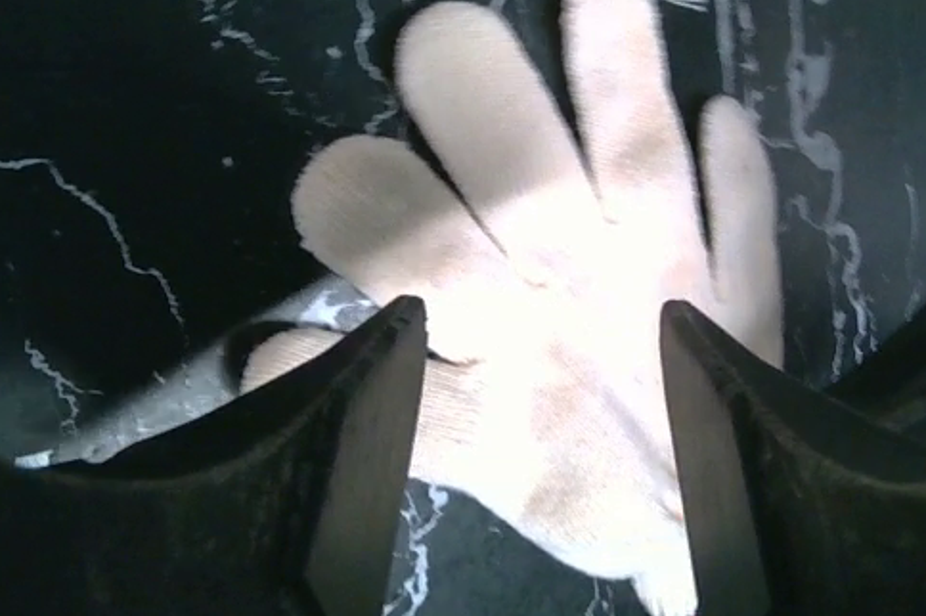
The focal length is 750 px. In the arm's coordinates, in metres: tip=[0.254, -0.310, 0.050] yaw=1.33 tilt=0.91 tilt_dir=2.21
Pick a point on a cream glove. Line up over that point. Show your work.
Cream glove: pixel (546, 280)
Going straight down, the gripper lands at: (458, 279)
Gap right in the picture ≈ 0.024 m
Gap up in the picture ≈ -0.004 m
Picture right, in the arm's axes = (cos(yaw), sin(yaw)) = (cos(1.33), sin(1.33)) = (0.238, 0.971)
Picture up, in the arm's axes = (-sin(yaw), cos(yaw)) = (-0.971, 0.238)
Move = gap right × picture right + gap up × picture up = 0.024 × (0.238, 0.971) + (-0.004) × (-0.971, 0.238) = (0.010, 0.022) m
New position = tip + move = (0.254, -0.310) + (0.010, 0.022) = (0.264, -0.288) m
Distance to move = √(0.010² + 0.022²) = 0.024 m
Lined up already (within 0.02 m)? 0.024 ≥ 0.02, so no
